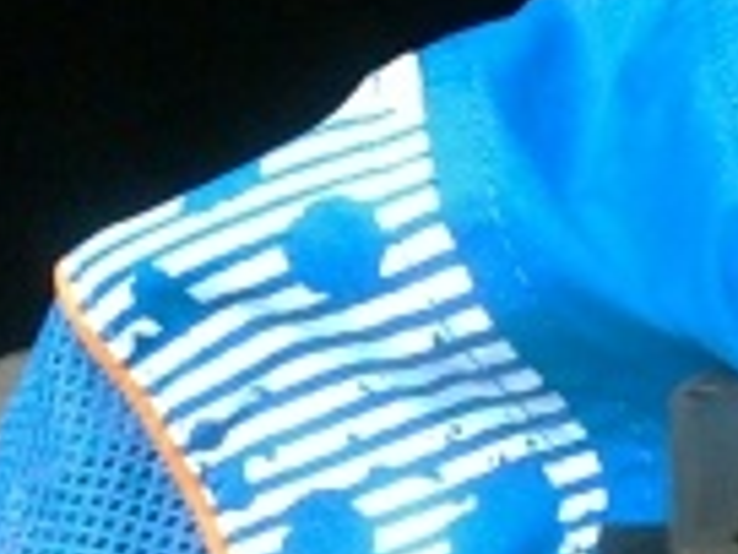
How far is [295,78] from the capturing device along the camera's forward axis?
1.305m

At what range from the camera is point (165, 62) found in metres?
1.250

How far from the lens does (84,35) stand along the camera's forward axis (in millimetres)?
1210

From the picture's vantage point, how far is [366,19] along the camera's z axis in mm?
1294

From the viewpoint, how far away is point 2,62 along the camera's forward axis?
47.24 inches

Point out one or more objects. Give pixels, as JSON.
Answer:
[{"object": "cap", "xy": [724, 192]}]

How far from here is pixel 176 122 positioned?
1286mm
